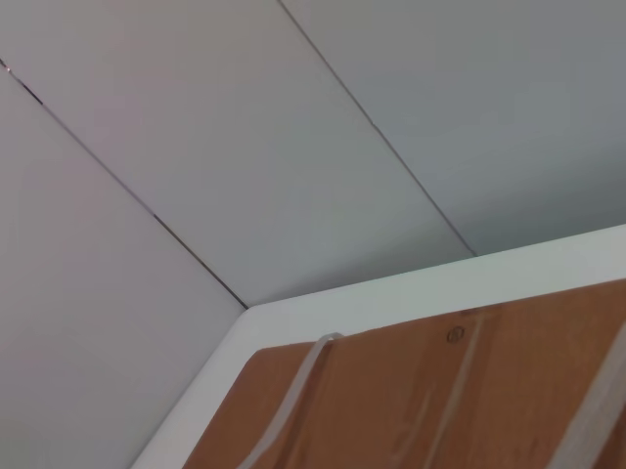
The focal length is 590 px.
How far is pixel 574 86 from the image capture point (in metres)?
0.514

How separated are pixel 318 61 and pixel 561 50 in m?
0.240

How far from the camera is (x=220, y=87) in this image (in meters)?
0.655

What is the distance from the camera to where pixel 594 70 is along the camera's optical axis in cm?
49.5

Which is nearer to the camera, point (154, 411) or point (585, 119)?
point (585, 119)

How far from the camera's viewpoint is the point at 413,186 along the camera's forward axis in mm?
682

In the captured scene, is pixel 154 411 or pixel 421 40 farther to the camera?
pixel 154 411

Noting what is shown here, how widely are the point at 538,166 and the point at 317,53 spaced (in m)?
0.252

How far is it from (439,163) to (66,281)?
483mm

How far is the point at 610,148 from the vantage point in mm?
534

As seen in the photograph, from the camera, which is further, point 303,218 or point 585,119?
point 303,218

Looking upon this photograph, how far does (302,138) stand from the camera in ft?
2.215

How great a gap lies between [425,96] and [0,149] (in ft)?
1.573

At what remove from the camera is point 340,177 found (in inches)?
27.34

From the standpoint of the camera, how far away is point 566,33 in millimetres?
486

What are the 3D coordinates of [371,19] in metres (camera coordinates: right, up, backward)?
(0.051, 0.213, -0.584)

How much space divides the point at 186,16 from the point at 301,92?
0.139 metres

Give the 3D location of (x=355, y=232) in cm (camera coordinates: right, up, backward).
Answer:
(4.5, 0.5, -73.7)

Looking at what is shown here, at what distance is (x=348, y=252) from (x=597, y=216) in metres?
0.295

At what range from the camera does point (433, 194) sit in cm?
68.1

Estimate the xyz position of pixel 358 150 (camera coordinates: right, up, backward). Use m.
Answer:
(0.044, 0.097, -0.672)
